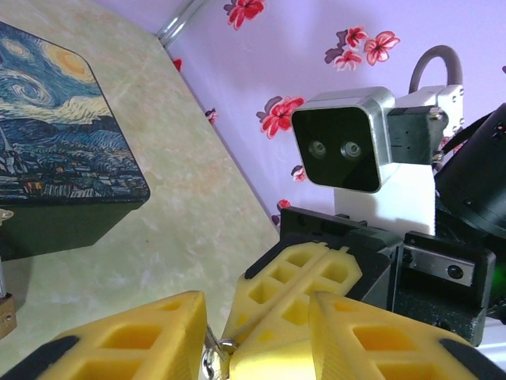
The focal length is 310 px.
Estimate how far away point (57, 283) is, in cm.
25.6
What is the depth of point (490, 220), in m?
0.169
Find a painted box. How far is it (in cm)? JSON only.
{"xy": [73, 180], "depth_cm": 22.0}
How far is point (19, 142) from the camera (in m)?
0.203
